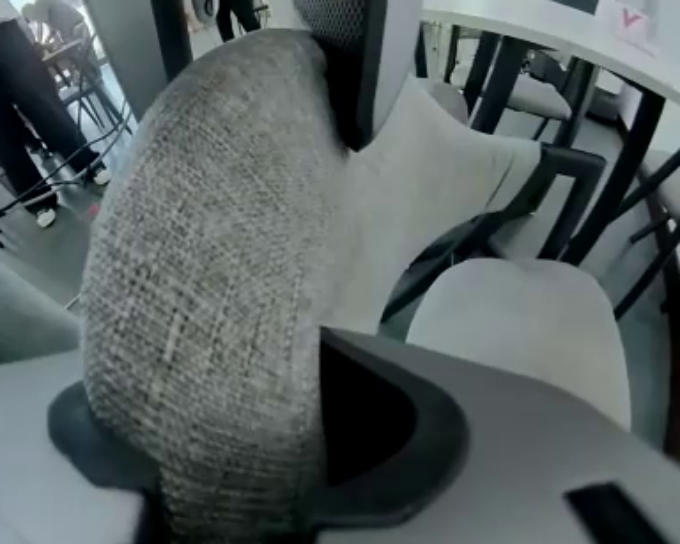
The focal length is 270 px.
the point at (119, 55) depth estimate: 4.6 cm
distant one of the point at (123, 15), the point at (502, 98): the point at (502, 98)
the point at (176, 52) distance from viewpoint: 5.8 cm
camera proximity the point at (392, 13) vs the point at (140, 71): the point at (140, 71)
